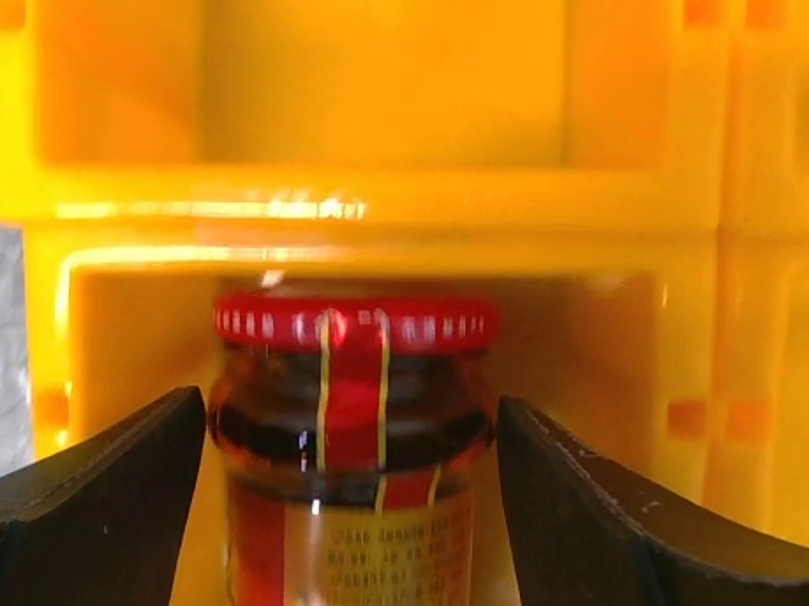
- the jar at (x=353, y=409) from gripper fingertips (centimetres): 2.8
